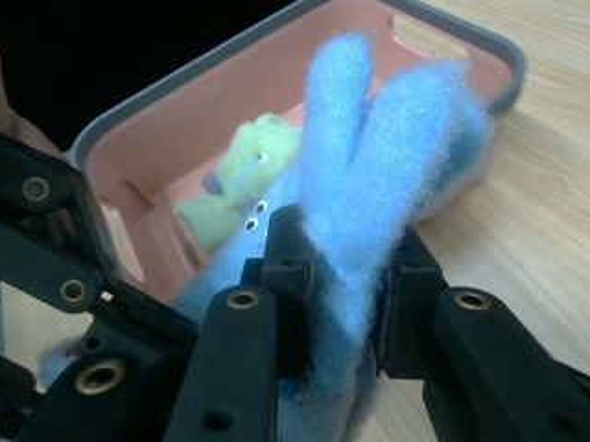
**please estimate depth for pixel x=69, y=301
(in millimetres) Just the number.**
86

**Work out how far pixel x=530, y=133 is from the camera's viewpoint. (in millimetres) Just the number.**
305

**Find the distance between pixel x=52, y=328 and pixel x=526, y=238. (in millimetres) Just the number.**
352

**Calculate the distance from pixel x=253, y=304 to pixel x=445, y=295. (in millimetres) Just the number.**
34

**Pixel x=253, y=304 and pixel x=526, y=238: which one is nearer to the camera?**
pixel x=253, y=304

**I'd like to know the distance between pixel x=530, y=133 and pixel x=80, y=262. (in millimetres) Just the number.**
325

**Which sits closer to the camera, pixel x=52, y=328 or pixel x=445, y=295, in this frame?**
pixel x=445, y=295

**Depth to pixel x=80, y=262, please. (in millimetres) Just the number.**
85

